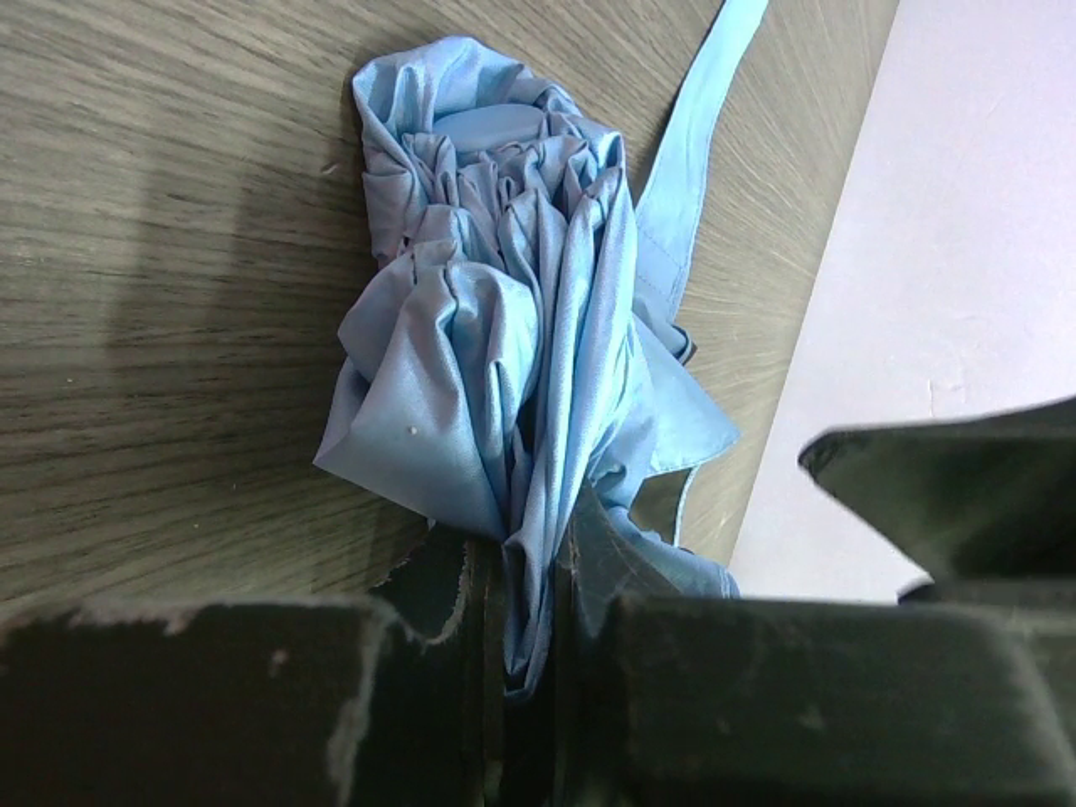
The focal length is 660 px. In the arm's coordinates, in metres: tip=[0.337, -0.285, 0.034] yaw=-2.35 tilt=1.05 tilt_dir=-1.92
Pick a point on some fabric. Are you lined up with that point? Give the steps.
Fabric: at (513, 374)
Spot straight below the gripper: (524, 487)
Gap right in the image ≈ -0.028 m
Gap up in the image ≈ 0.044 m
Image right, in the arm's axes = (cos(yaw), sin(yaw)) = (cos(-2.35), sin(-2.35)) = (-0.703, -0.711)
Image up, in the arm's axes = (-sin(yaw), cos(yaw)) = (0.711, -0.703)
Move = gap right × image right + gap up × image up = -0.028 × (-0.703, -0.711) + 0.044 × (0.711, -0.703) = (0.051, -0.011) m
New position = tip + move = (0.337, -0.285) + (0.051, -0.011) = (0.388, -0.296) m
Length of the move = √(0.051² + (-0.011)²) = 0.052 m
Lined up (within 0.02 m)? 0.052 ≥ 0.02, so no
